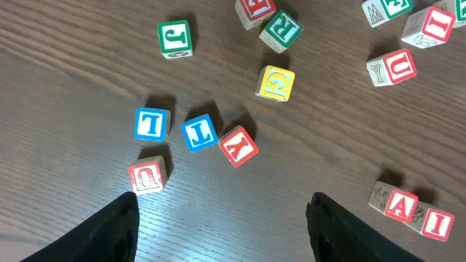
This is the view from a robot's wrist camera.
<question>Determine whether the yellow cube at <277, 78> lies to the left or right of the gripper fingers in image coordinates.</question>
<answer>Right</answer>
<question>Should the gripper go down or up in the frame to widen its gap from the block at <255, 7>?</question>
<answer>Down</answer>
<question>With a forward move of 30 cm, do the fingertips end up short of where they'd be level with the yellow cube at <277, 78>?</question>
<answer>No</answer>
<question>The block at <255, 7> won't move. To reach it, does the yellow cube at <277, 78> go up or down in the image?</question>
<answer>Up</answer>
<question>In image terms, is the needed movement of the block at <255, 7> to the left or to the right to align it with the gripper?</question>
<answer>Left</answer>
